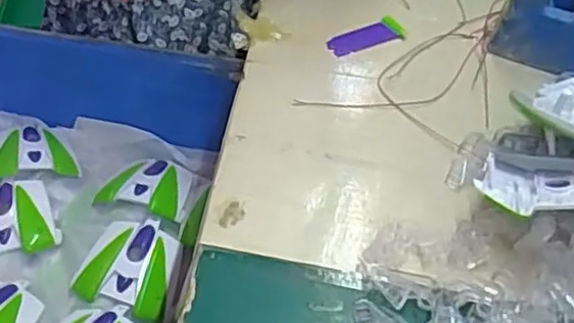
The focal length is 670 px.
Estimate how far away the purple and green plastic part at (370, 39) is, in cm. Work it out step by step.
Edges: (326, 47), (401, 26)
Real size ~ 7.4 cm
Apparent size = sqrt((401 - 326)**2 + (47 - 26)**2) = 78 px
Depth = focal length * real size / apparent size = 670 * 7.4 / 78 = 63.6 cm
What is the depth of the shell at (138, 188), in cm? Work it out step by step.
Edges: (96, 192), (183, 212)
Real size ~ 9.7 cm
Apparent size = sqrt((183 - 96)**2 + (212 - 192)**2) = 89 px
Depth = focal length * real size / apparent size = 670 * 9.7 / 89 = 73.0 cm
